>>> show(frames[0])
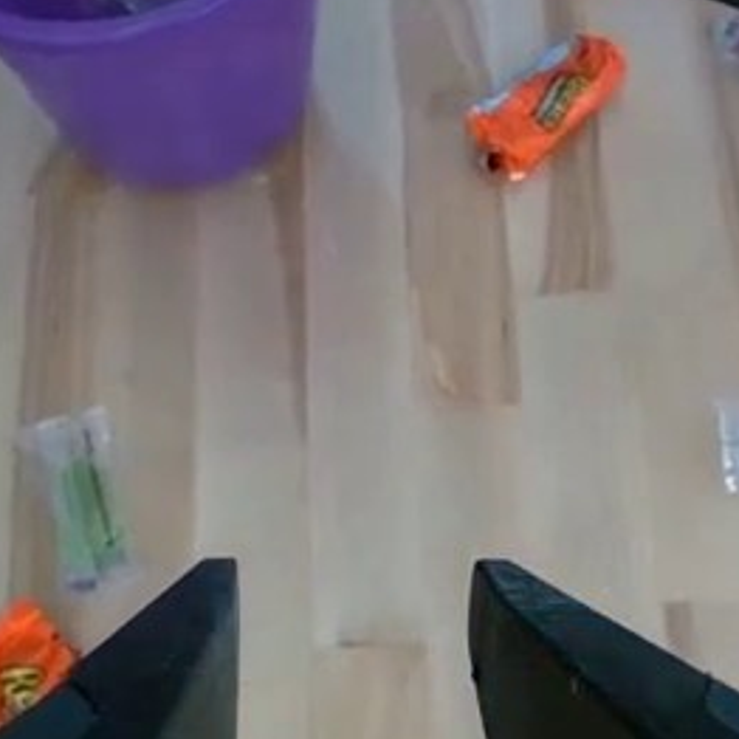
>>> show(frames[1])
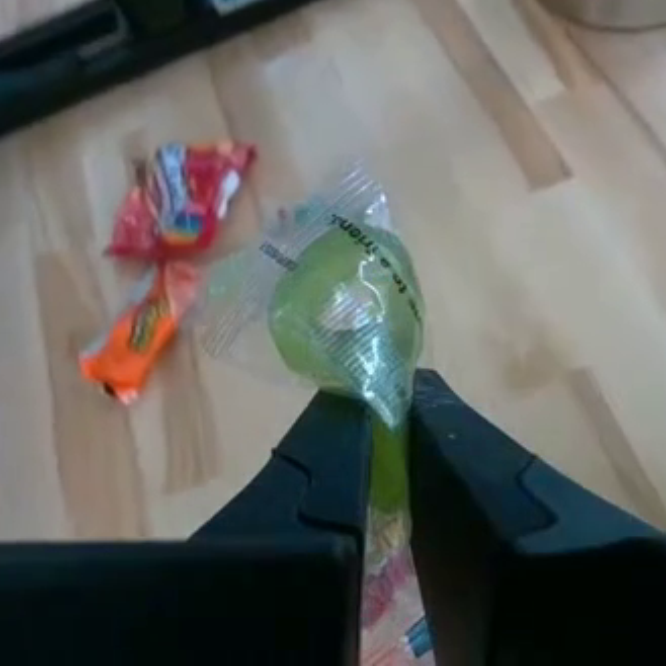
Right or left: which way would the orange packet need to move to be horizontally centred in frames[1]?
Right.

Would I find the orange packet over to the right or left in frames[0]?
Right.

